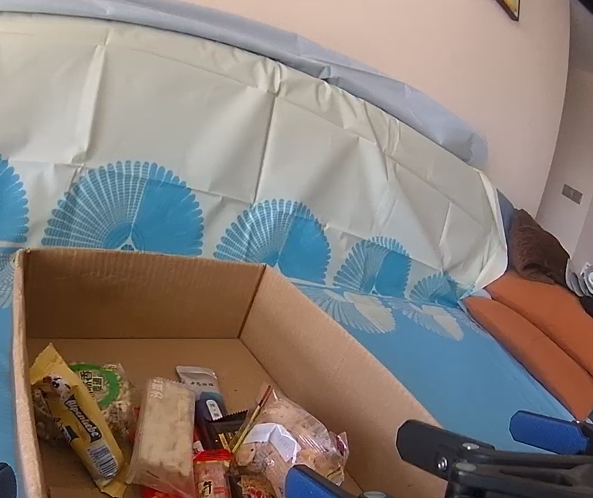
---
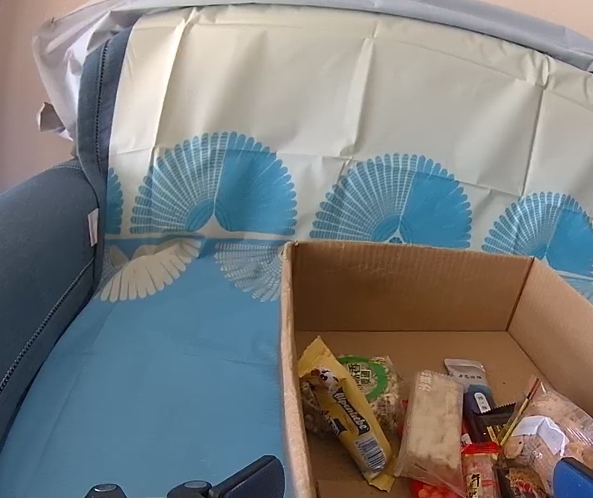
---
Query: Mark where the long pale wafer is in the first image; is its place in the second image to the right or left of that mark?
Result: Right.
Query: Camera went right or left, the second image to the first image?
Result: Right.
